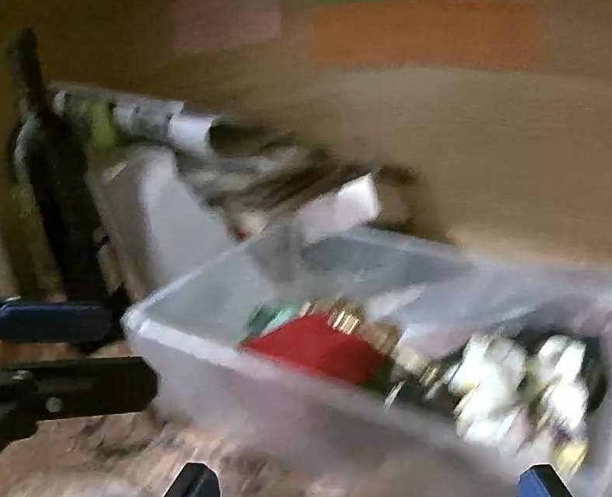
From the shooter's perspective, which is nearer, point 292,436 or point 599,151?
point 292,436

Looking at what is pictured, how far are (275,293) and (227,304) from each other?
0.175 feet

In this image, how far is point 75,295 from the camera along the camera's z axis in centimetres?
37.6

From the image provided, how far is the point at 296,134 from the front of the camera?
476mm

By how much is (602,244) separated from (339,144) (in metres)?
0.254

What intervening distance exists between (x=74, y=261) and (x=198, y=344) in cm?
20.0

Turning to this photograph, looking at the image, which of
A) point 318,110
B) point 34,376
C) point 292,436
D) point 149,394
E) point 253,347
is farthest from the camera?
point 318,110

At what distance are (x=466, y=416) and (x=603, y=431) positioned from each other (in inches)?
2.60

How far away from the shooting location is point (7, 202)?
422mm

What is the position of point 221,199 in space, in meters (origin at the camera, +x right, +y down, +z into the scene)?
(-0.070, -0.042, 0.396)

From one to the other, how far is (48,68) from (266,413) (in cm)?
45.6

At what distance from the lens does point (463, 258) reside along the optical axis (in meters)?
0.300

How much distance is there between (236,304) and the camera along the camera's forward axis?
1.064 feet

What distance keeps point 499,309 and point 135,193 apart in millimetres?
305

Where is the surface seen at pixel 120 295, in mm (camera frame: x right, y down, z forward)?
(-164, 35, 400)

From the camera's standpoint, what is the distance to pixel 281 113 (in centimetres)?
47.6

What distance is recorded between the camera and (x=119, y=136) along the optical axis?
0.413 meters

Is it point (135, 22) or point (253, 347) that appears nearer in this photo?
point (253, 347)

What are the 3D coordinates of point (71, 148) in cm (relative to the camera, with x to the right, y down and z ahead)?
(-19.4, -9.1, 36.1)

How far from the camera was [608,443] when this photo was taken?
0.154 meters

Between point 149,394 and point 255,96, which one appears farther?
point 255,96

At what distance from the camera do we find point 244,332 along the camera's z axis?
32.8 centimetres

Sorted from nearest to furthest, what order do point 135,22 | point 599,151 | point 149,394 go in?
point 149,394
point 599,151
point 135,22
